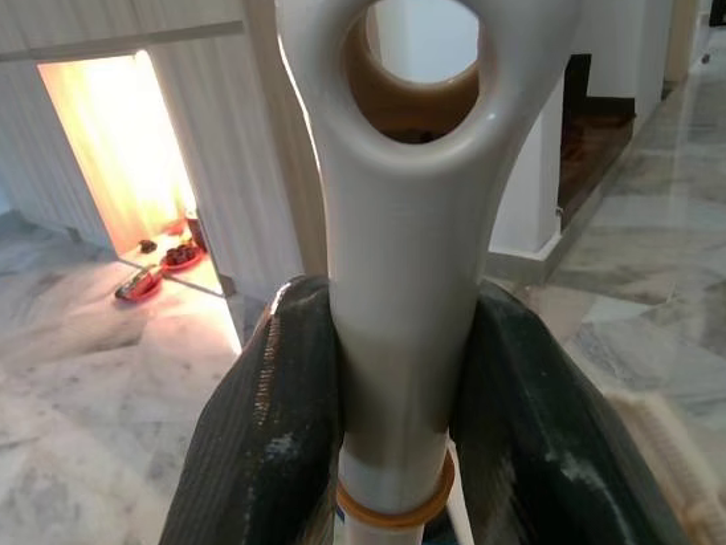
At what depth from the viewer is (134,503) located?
3.406ft

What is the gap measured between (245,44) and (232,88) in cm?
11.4

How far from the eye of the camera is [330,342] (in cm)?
7.3

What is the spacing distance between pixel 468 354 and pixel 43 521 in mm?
1232

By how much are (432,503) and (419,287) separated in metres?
0.055

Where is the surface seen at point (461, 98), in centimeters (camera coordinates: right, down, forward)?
(1.3, -2.2, 6.9)

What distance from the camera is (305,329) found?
73 mm

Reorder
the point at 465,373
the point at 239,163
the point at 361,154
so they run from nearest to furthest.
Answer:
the point at 361,154, the point at 465,373, the point at 239,163

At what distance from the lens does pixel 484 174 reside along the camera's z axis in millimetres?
61

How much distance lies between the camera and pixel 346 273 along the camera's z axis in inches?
2.79

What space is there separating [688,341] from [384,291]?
132.5 cm

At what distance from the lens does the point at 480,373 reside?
7.5cm

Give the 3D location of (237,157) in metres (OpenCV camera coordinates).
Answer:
(-0.291, -0.269, 1.246)

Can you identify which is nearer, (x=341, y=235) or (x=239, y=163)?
(x=341, y=235)

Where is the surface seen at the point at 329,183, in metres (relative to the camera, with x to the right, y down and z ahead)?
(-0.004, -0.011, 0.065)

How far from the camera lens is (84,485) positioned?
1087 mm

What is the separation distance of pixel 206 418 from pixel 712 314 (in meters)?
1.433

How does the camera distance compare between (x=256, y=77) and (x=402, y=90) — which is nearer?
(x=402, y=90)

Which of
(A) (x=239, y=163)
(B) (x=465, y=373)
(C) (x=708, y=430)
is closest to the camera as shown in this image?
(B) (x=465, y=373)

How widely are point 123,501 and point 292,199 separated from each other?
2.310 ft

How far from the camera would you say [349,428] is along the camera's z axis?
8.9 centimetres

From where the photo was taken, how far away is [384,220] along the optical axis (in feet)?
0.208

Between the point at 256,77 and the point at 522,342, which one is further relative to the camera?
the point at 256,77
